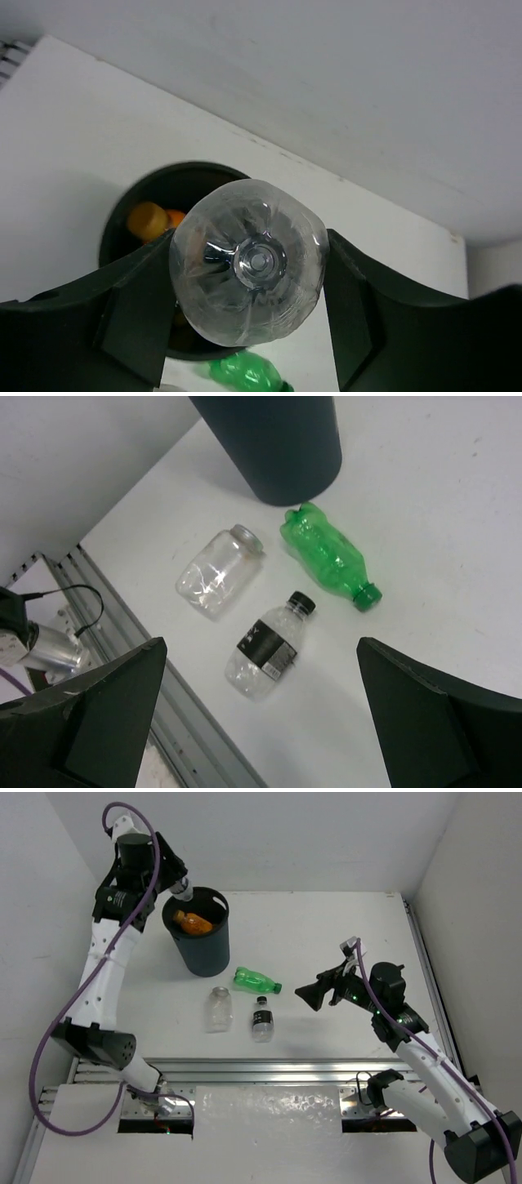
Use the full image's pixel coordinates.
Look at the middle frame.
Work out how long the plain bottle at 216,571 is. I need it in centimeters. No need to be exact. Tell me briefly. I'd guess 14cm.
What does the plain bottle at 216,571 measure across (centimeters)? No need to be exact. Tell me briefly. It measures about 8cm.
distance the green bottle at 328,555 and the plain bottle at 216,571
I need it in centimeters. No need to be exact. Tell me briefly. Around 16cm.
